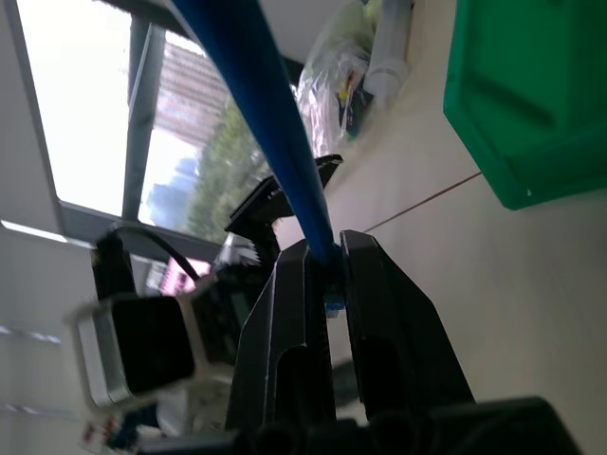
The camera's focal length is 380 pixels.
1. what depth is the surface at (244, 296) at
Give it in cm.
approximately 18.6 cm
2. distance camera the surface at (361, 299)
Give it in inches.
approximately 2.7 in
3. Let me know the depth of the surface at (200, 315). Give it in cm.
approximately 17.8 cm
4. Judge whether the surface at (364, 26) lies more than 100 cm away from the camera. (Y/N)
N
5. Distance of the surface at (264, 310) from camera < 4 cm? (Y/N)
N
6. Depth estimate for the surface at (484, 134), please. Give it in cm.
approximately 19.7 cm
